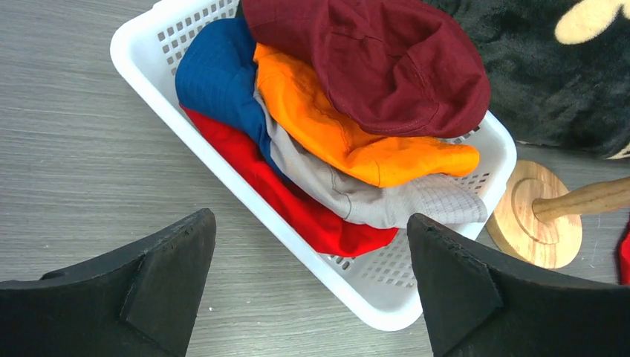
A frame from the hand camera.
An instruction says 'move ___ from the blue hat at <215, 76> to reach the maroon hat at <388, 50>' in the camera's view. Which word would make it wrong, left or right?
Left
If I put my fingers on the left side of the orange hat at <385, 160>, from the camera's view, are they between the orange hat at <385, 160> and the blue hat at <215, 76>?
Yes
